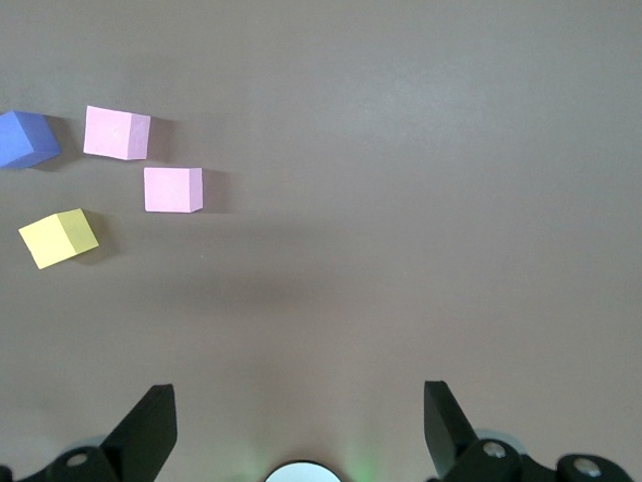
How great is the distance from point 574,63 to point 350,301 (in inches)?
18.35

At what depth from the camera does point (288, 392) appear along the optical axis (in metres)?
0.69

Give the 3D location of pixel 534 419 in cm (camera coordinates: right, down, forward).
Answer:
(35.1, 29.3, 68.4)

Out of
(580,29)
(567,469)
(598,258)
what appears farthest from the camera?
(598,258)

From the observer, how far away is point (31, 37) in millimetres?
596

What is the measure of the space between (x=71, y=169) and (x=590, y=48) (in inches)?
30.11

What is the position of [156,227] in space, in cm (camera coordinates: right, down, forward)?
(-25.1, -2.1, 64.6)

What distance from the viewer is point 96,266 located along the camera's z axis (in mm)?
661

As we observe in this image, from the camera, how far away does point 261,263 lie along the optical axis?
65.1 centimetres

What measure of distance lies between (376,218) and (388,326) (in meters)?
0.17

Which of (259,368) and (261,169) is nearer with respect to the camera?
(261,169)

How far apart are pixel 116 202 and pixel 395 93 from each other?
17.48 inches

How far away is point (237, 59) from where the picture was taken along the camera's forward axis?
59.0cm

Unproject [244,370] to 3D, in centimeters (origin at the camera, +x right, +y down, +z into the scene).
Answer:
(-12.4, 21.0, 68.9)

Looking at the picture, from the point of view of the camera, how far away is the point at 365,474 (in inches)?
28.30

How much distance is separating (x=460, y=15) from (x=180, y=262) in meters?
0.54

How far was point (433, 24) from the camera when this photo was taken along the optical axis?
0.57m

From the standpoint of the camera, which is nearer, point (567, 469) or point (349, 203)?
point (567, 469)

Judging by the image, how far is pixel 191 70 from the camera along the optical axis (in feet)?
1.96

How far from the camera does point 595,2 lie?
1.820 ft

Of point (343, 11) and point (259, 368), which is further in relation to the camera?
point (259, 368)

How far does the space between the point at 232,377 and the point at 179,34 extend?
0.53 m

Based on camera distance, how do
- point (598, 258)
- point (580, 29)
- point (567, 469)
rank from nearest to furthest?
1. point (567, 469)
2. point (580, 29)
3. point (598, 258)
